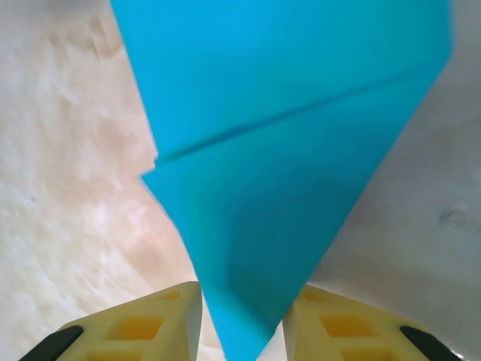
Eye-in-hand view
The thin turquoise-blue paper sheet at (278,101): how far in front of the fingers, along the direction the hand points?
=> 4.0 cm
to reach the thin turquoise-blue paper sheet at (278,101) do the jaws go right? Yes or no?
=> Yes
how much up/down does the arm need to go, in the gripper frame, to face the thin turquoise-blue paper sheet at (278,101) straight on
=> Up by 5.3 cm
